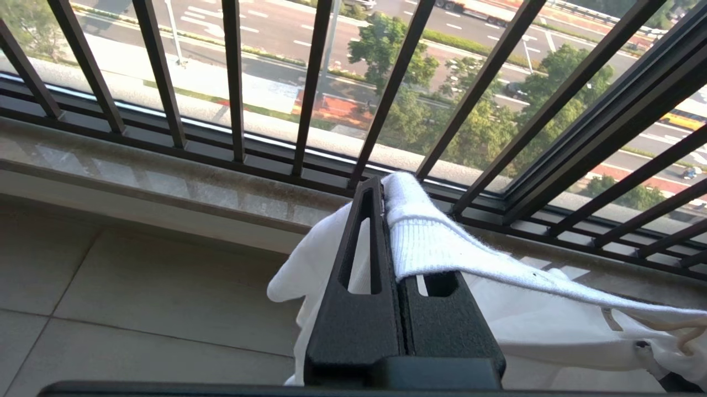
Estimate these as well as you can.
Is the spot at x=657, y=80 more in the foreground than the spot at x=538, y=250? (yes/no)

yes

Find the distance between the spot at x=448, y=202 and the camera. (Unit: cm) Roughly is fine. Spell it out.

fifty-three centimetres

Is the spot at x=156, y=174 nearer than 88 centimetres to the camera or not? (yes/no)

yes

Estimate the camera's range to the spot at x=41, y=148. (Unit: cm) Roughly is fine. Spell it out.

forty-five centimetres

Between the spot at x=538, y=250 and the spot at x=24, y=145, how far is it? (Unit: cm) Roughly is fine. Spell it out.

seventy-two centimetres

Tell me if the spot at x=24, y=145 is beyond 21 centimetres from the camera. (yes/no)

yes

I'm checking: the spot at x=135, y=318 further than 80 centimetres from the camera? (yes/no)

no

